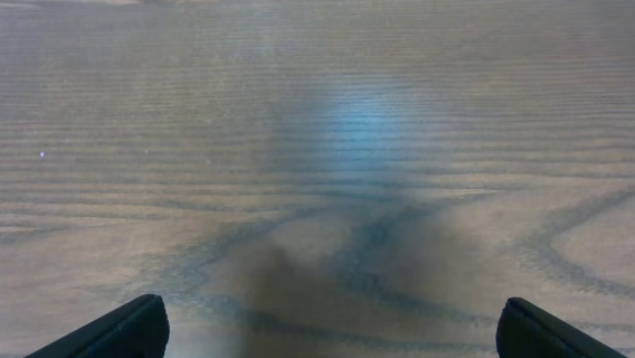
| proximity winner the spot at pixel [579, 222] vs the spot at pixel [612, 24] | the spot at pixel [579, 222] |
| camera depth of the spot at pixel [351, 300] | 0.191 meters |
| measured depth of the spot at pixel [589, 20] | 0.282 meters |
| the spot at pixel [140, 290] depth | 0.193 meters |
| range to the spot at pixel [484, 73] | 0.257 meters |
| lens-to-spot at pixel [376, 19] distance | 0.278 meters |
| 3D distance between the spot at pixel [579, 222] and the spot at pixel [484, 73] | 0.118 meters |
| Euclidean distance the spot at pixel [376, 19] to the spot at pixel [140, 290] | 0.244 meters |
